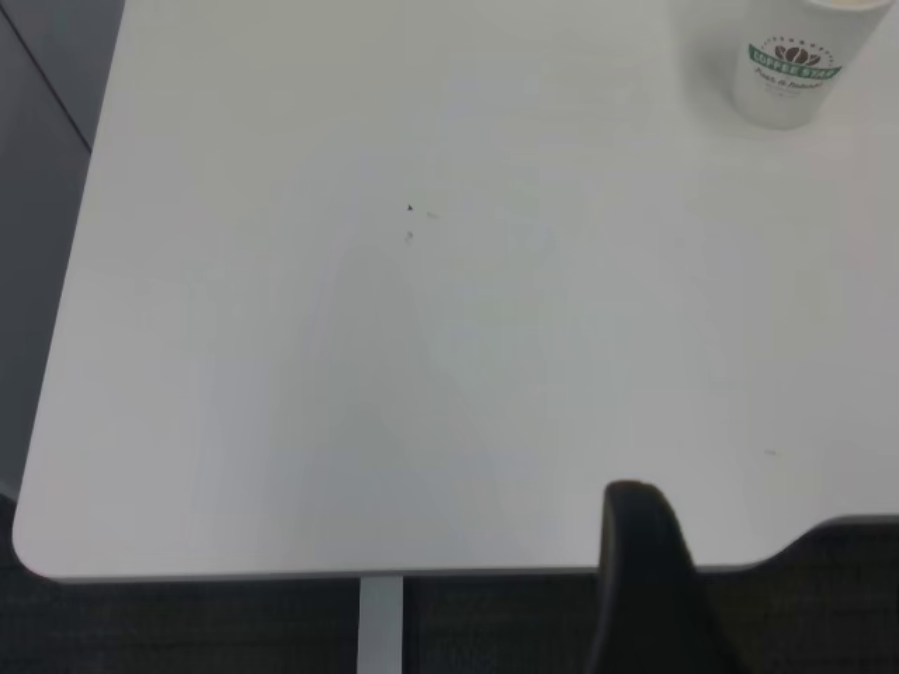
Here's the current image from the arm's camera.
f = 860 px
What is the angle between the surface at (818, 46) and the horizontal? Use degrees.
80
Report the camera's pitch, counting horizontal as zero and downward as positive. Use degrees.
64
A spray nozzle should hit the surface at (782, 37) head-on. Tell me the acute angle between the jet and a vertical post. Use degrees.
82
